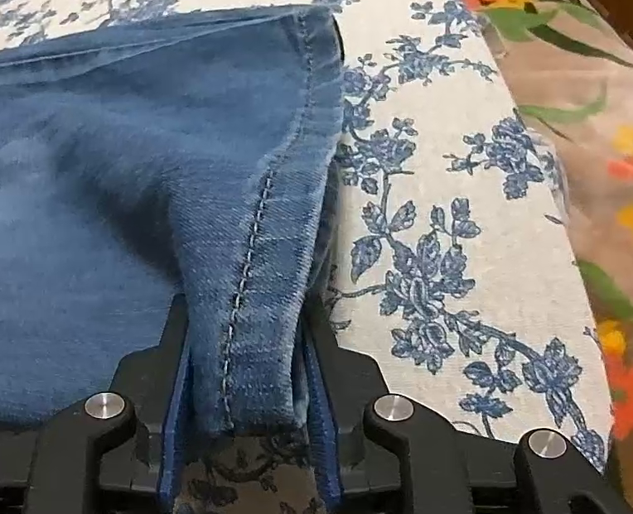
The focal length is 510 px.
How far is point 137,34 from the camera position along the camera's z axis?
0.245m

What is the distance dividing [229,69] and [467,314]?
15.1 centimetres

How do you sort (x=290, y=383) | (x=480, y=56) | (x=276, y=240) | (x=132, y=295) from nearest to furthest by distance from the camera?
(x=290, y=383) → (x=276, y=240) → (x=132, y=295) → (x=480, y=56)

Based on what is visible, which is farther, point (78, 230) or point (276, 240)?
point (78, 230)

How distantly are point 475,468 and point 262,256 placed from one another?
6.8 centimetres

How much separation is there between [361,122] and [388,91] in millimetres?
26

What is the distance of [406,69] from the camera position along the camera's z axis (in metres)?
0.242

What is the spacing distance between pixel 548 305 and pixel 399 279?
0.053 metres

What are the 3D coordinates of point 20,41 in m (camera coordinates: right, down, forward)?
(-0.228, -0.162, 0.320)

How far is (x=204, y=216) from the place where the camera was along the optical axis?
0.132 meters

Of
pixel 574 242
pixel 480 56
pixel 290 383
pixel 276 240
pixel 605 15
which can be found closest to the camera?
pixel 290 383

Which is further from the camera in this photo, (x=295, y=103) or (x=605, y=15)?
(x=605, y=15)

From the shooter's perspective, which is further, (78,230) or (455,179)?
(455,179)

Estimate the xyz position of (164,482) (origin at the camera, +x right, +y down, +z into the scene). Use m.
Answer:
(-0.021, 0.034, 0.068)

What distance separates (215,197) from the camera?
0.135 m

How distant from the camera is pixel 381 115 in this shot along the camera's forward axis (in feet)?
0.733

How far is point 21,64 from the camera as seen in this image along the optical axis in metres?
0.243

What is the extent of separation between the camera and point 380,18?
0.274 metres

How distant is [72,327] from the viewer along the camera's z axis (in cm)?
14.2

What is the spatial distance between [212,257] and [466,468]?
76 mm

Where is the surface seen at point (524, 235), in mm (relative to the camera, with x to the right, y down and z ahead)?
(77, -6, 178)

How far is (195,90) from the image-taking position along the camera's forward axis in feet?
0.714

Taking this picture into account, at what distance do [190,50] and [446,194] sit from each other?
141mm
